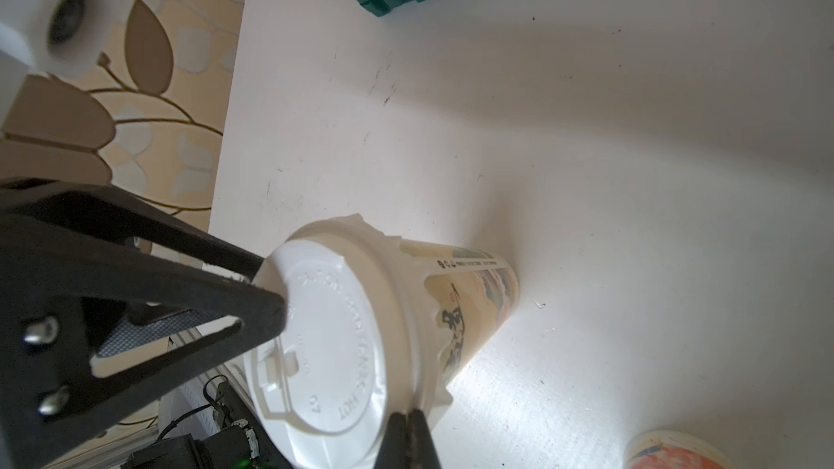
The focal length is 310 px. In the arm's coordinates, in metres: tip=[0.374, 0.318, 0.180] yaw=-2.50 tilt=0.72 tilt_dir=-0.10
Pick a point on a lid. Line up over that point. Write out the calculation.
Lid: pixel (318, 376)
Where the gripper would land: (435, 402)
Gap right in the picture: about -0.041 m
Gap up in the picture: about 0.007 m
Picture right, in the arm's axes = (cos(yaw), sin(yaw)) = (cos(-2.50), sin(-2.50)) = (-0.801, -0.598)
Picture up, in the arm's axes = (-sin(yaw), cos(yaw)) = (0.598, -0.801)
Move = gap right * picture right + gap up * picture up = -0.041 * (-0.801, -0.598) + 0.007 * (0.598, -0.801) = (0.037, 0.019) m
Goal = tip + move = (0.374, 0.318) + (0.037, 0.019) = (0.411, 0.337) m
Length of the move = sqrt(0.037^2 + 0.019^2) = 0.042 m
Lined up already (within 0.02 m)? 0.042 >= 0.02, so no
